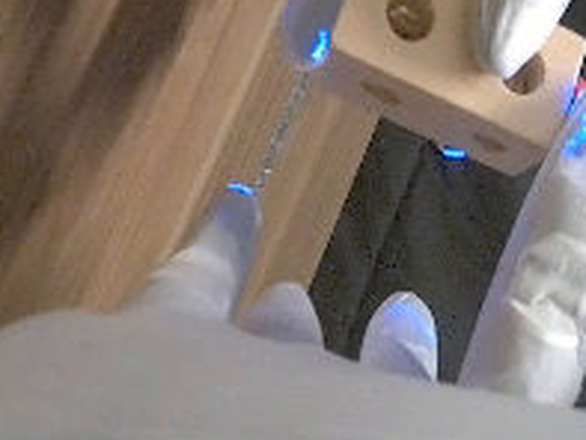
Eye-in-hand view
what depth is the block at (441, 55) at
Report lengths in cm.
~16.0 cm
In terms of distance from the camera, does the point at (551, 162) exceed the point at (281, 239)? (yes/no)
no
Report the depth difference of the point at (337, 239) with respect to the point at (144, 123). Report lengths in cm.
~38.9 cm
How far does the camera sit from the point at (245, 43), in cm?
~32.9 cm
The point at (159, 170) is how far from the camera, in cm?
~29.9 cm
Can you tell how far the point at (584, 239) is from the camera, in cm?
~12.7 cm
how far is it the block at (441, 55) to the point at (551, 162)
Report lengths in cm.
~3.7 cm
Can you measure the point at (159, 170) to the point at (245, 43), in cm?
~7.4 cm
